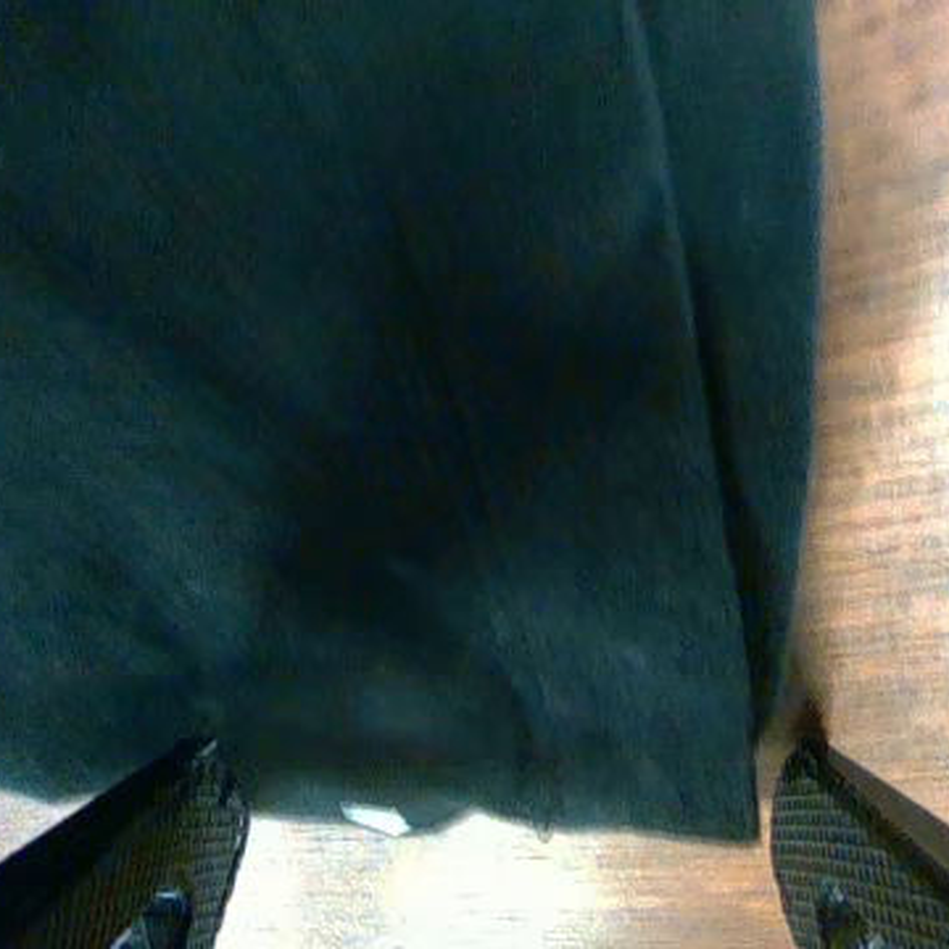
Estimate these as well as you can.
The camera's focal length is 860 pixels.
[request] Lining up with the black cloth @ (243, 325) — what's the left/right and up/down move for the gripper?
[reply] Left: 2.2 centimeters, then up: 5.2 centimeters
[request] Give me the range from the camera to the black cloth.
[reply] About 7.2 centimeters
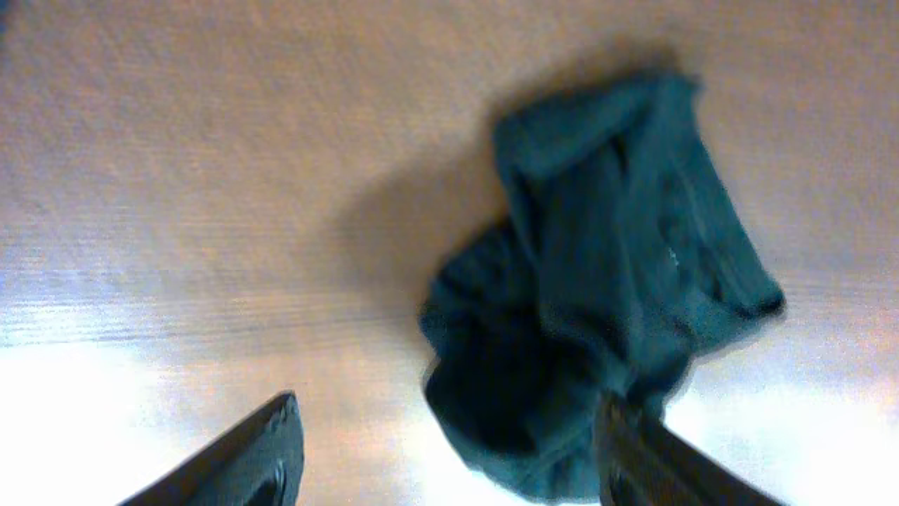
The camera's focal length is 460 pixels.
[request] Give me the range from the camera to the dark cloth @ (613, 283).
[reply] About 19.3 centimeters
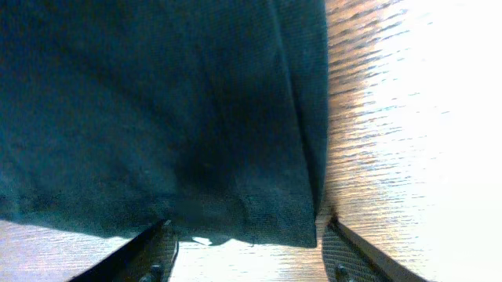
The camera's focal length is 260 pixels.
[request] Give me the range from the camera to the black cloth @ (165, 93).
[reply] About 7.1 centimeters
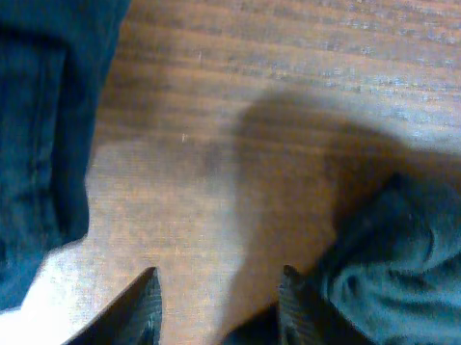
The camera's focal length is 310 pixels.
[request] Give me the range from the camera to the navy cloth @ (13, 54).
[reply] About 5.0 centimeters
